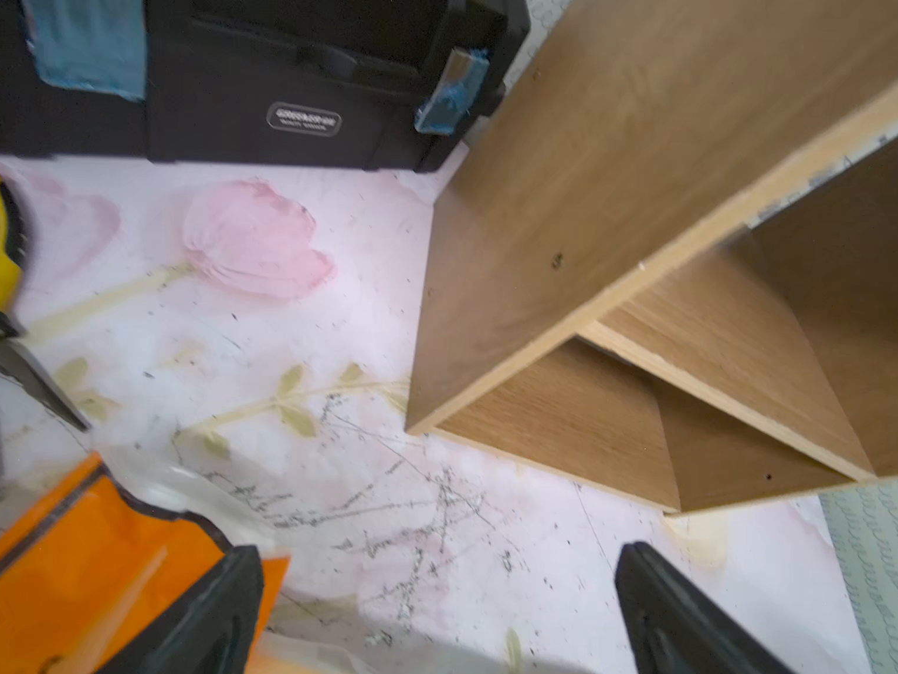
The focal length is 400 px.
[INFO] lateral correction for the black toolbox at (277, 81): Left
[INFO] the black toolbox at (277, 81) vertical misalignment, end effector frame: Up by 0.116 m
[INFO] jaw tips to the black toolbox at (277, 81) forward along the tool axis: 0.260 m
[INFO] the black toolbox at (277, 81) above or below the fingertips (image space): Above
